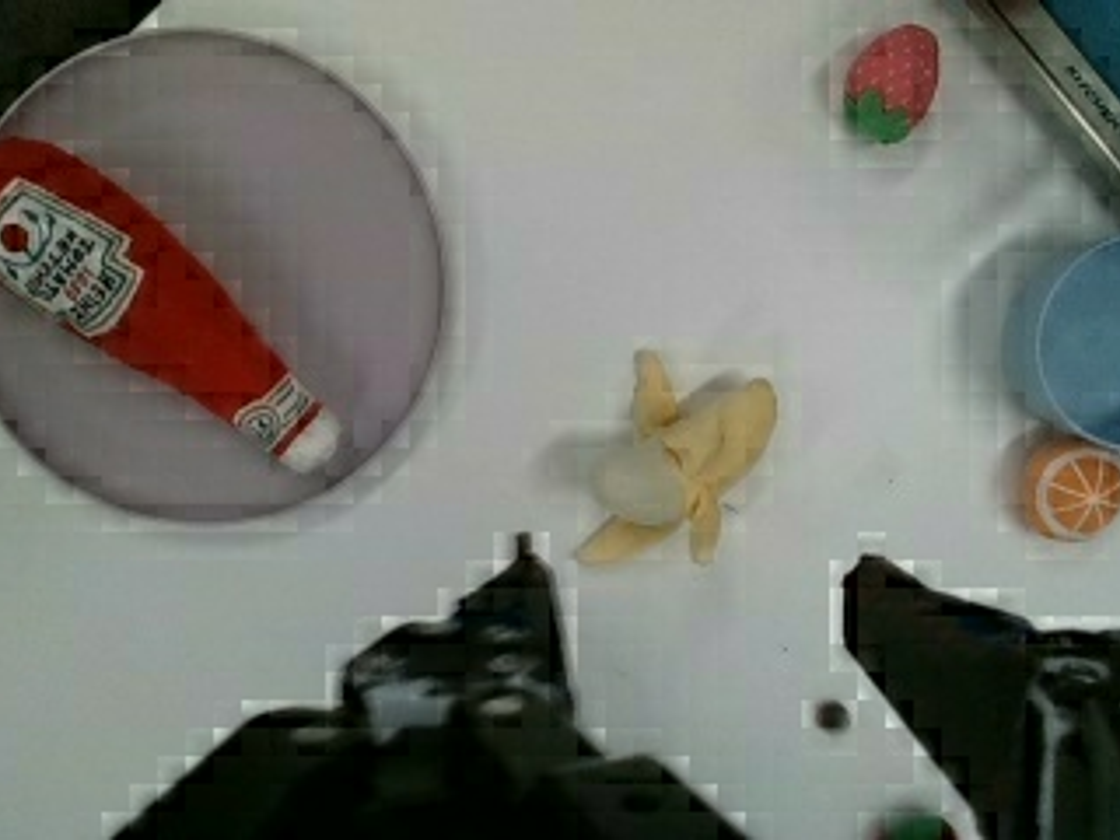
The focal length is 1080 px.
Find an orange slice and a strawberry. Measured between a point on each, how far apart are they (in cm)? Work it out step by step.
Orange slice: pixel (1076, 484), depth: about 55.6 cm
Strawberry: pixel (894, 82), depth: about 53.1 cm
Difference across the image: about 22.4 cm
Depth difference = 55.6 - 53.1 = 2.5 cm
Distance = sqrt(difference across the image^2 + depth difference^2) = sqrt(22.4^2 + 2.5^2) = 22.5 cm
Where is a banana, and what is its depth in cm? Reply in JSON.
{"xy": [680, 470], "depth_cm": 55.1}
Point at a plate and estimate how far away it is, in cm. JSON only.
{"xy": [386, 264], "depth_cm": 56.1}
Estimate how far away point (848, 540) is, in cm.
56.8
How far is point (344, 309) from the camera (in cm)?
55.9
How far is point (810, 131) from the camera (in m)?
0.57
